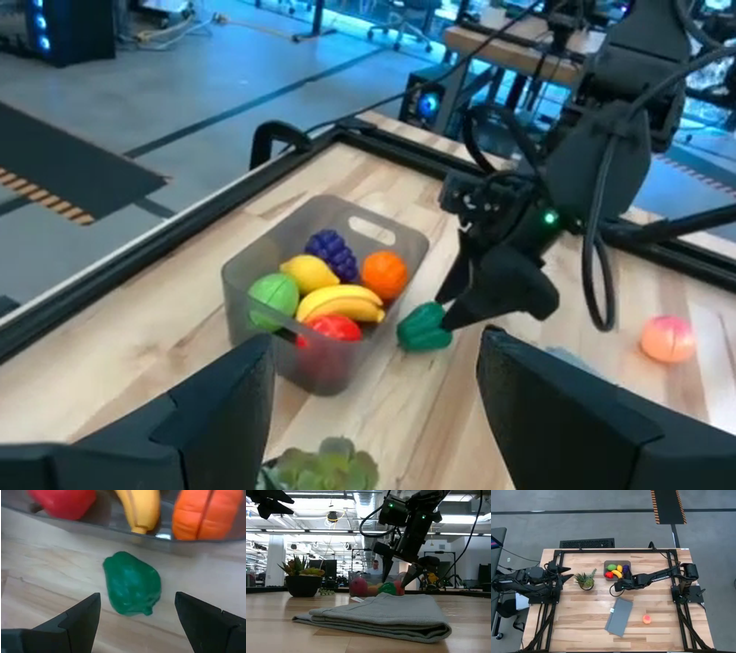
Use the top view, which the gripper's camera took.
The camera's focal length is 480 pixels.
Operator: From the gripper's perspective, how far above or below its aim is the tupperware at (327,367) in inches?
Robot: In the eye-in-hand camera, the up/down gap between the gripper's aim and the tupperware at (327,367) is 6.0 inches down.
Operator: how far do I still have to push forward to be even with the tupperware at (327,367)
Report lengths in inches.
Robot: The forward offset of the tupperware at (327,367) from the gripper's fingertips along the gripper's axis is 9.5 inches.
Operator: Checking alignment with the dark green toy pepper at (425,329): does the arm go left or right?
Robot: Aligning the TCP with the dark green toy pepper at (425,329) requires a shift to the right.
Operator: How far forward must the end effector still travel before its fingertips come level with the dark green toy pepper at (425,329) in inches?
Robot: Only counting the approach direction, the dark green toy pepper at (425,329) is forward of the fingertip plane by 12.8 inches.
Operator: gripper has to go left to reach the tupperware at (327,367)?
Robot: Yes.
